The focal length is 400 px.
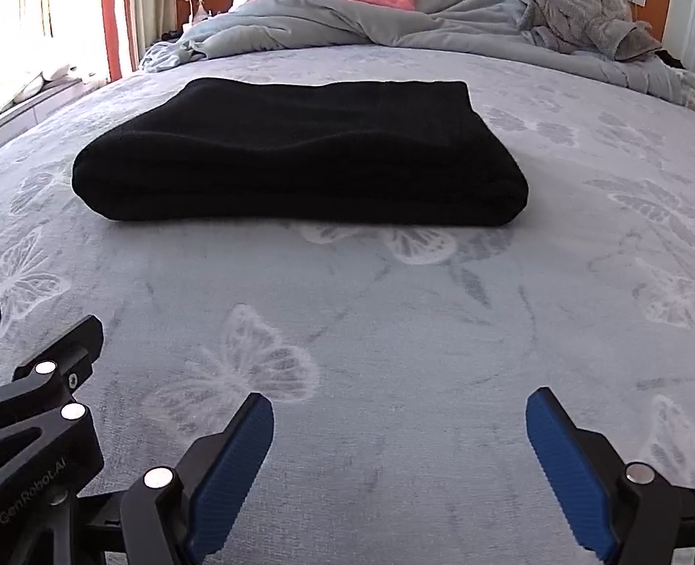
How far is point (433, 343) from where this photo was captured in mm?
171

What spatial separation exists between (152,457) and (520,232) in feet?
0.762

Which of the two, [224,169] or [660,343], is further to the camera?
[224,169]

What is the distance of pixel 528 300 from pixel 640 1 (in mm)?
2358

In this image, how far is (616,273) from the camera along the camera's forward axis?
0.202 meters

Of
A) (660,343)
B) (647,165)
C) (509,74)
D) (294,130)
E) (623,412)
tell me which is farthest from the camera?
(509,74)

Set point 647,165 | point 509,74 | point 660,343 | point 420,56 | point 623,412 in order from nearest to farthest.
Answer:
point 623,412 < point 660,343 < point 647,165 < point 509,74 < point 420,56

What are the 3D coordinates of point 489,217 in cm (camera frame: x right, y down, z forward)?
(8.7, -4.0, 23.5)

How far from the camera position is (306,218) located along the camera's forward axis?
9.73 inches

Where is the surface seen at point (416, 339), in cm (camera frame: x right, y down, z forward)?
(3.0, 2.5, 17.3)

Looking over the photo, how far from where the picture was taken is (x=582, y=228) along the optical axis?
9.47 inches

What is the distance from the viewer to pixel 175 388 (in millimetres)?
153

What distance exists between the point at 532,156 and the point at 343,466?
0.328 meters

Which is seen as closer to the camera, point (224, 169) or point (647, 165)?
point (224, 169)

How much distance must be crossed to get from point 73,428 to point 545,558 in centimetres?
14.2

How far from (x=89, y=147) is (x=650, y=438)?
34.7 centimetres

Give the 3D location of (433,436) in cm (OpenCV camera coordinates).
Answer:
(3.0, 5.7, 13.7)

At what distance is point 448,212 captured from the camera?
0.235m

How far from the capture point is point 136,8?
4.514 ft

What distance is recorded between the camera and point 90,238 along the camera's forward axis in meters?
0.238

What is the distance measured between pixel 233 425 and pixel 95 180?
217 mm

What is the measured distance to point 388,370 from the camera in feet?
0.529
